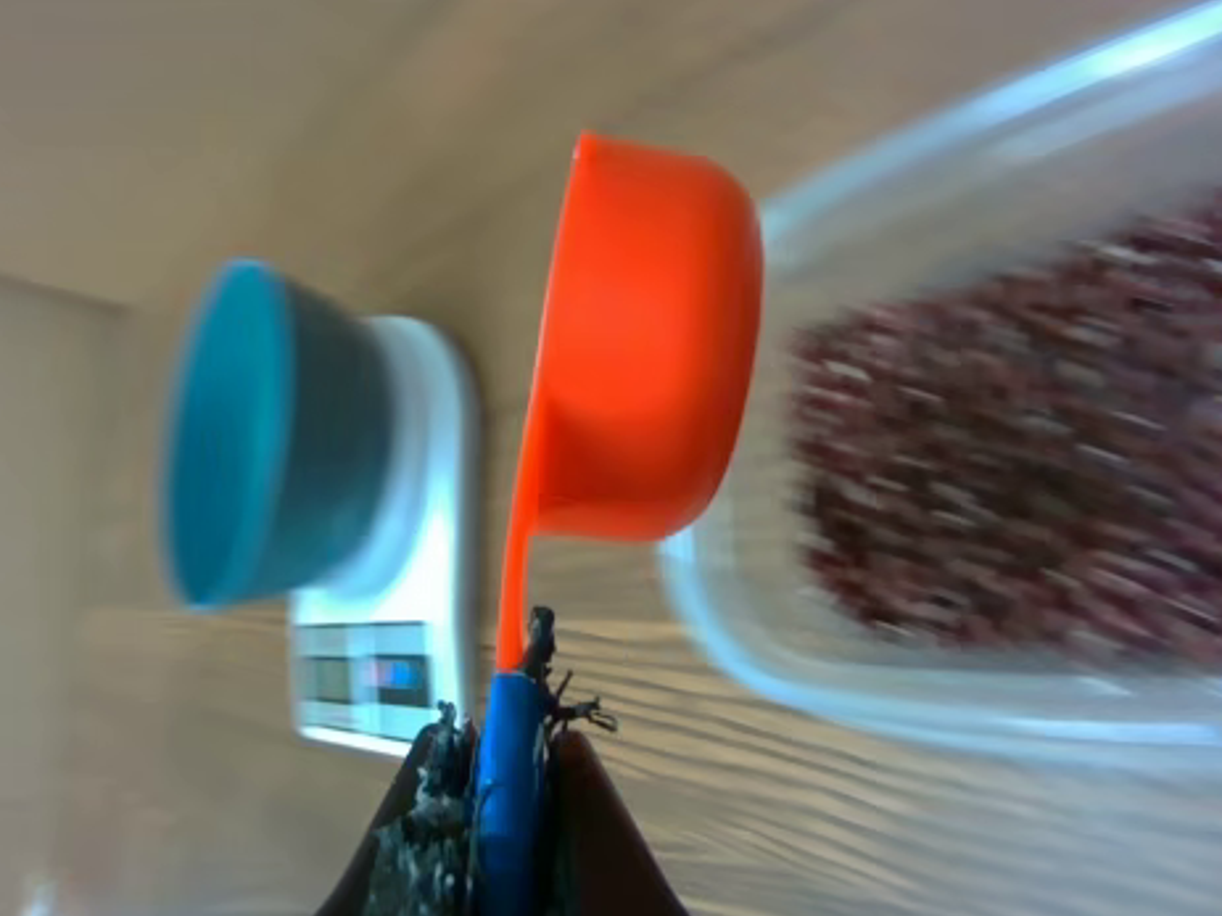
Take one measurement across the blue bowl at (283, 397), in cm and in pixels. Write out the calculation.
Actual size ~ 13.7 cm
Edge pixels: (255, 598), (304, 288)
Size in the image = sqrt((304 - 255)**2 + (598 - 288)**2) = 314 px
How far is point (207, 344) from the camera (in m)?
0.46
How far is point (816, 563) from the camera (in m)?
0.22
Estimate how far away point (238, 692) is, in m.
0.60
